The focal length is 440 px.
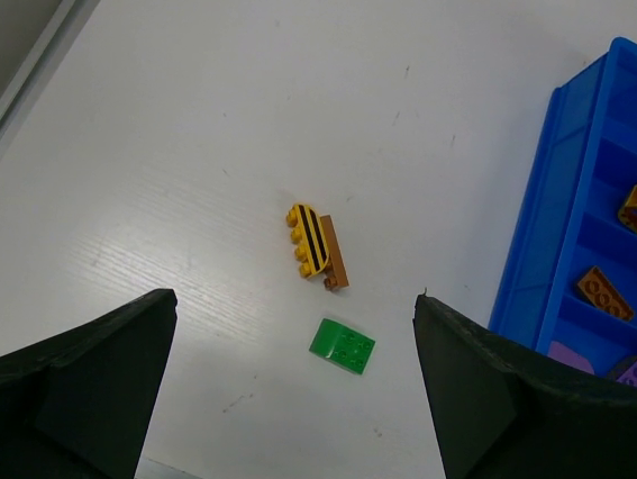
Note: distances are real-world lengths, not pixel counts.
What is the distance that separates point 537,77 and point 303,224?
334 mm

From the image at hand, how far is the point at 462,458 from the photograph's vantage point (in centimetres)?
10.1

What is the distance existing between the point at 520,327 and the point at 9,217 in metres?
0.438

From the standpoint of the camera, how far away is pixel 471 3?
0.504 meters

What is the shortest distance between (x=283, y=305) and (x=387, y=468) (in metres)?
0.167

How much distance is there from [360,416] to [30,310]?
0.286m

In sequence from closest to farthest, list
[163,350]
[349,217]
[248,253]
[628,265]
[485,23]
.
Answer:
[163,350] → [248,253] → [349,217] → [628,265] → [485,23]

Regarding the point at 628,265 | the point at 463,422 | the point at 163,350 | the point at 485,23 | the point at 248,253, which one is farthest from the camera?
the point at 485,23

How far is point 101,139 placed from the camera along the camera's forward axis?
1.264 feet

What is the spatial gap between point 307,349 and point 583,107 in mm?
350

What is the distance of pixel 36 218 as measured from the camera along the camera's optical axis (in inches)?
14.18

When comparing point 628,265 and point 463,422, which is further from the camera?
point 628,265

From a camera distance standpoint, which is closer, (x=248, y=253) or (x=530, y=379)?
(x=530, y=379)

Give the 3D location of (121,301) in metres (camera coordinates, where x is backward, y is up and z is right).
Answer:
(-0.360, -0.052, -0.163)

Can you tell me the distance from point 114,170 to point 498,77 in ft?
1.340

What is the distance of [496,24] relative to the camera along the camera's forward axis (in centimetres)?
50.6

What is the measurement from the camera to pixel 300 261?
0.397m

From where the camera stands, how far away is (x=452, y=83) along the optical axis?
0.475m

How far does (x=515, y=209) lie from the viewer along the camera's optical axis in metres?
0.458

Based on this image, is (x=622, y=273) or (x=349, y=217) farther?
(x=622, y=273)

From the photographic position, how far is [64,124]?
381 mm

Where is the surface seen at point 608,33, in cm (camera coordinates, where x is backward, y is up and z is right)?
(-53.9, 24.7, 34.8)

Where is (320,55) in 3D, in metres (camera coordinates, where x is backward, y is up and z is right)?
(-0.449, 0.185, 0.002)
